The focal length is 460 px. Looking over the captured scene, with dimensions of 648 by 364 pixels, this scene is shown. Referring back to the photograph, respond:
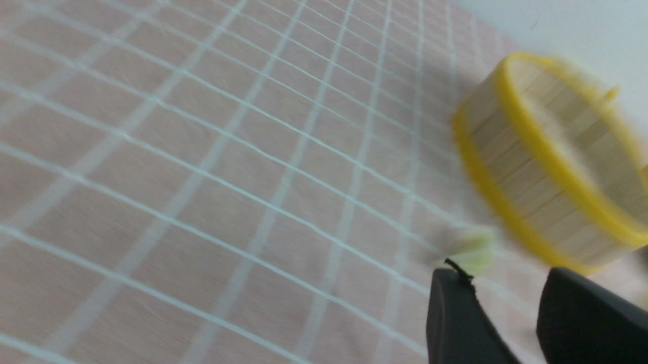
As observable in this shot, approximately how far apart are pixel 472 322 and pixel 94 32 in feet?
0.89

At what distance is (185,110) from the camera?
278 millimetres

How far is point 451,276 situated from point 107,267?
14.5 cm

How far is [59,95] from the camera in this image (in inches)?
8.93

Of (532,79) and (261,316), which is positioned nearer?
(261,316)

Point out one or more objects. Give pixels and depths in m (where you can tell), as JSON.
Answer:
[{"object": "dumpling", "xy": [471, 247]}, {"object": "steamer", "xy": [552, 167], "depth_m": 0.349}]

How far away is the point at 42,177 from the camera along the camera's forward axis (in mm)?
195

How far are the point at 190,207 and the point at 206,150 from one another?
4.6 centimetres

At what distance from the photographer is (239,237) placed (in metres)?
0.25

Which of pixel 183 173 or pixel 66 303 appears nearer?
pixel 66 303

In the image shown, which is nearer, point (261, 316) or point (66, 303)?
point (66, 303)

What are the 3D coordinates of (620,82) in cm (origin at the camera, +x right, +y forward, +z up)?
(44.2, 69.1, 16.0)

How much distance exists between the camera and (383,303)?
0.30m

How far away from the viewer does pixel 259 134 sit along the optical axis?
1.025 ft

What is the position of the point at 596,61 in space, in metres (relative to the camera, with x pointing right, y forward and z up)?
(0.403, 0.688, 0.189)

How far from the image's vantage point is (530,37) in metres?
0.70

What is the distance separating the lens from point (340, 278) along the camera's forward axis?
0.949 ft

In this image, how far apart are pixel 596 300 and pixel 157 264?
0.17 metres
